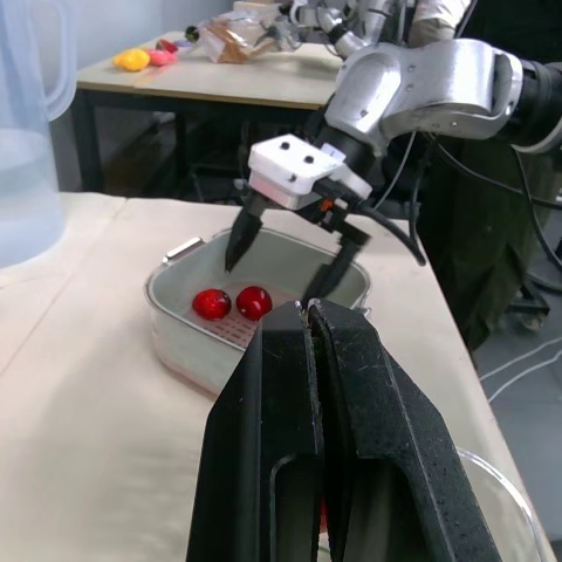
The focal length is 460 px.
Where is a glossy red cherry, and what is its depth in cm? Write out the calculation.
Pixel: (253, 301)
Endpoints: (243, 314), (265, 291)
Size in the image = √((265 - 243)² + (314 - 291)²) = 32 px
Real size ≈ 2.7 cm
Depth = focal length · real size / size in the image = 460 · 2.7 / 32 = 38.8 cm
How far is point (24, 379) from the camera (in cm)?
36.1
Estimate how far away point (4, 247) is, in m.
0.476
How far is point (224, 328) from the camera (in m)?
0.387
